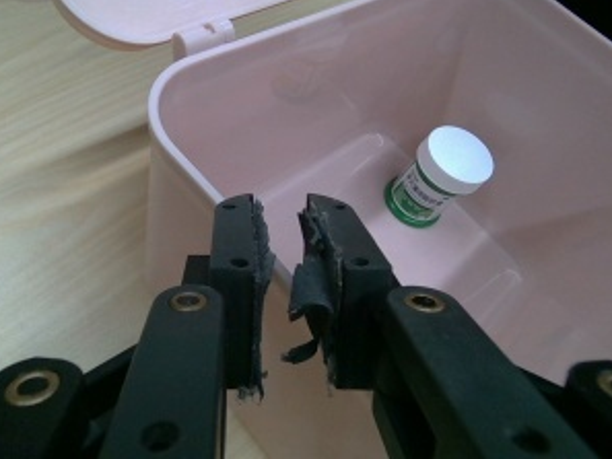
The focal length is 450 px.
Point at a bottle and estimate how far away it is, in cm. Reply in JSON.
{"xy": [450, 169], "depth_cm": 24.2}
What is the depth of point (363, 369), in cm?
8.0
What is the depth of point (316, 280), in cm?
8.6
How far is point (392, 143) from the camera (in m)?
0.32
